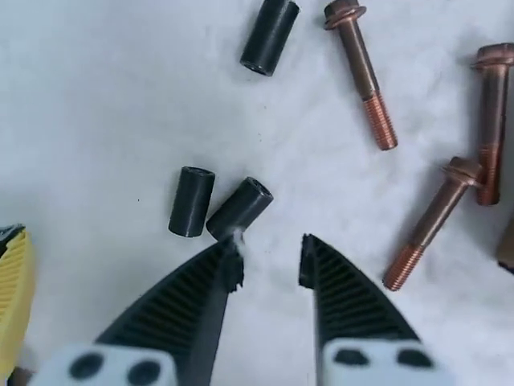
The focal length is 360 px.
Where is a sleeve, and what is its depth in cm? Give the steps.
Position in the image: (239, 209)
Opposite edges: (214, 238), (262, 185)
Span in pixels = √((262 - 214)² + (238 - 185)²) = 72 px
Actual span ≈ 3.7 cm
Distance = focal length × actual span / span in pixels = 360 × 3.7 / 72 = 18.5 cm
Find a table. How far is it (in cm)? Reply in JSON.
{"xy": [97, 96], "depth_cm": 19.8}
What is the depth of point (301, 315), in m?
0.203
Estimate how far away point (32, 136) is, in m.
0.204
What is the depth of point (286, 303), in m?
0.203
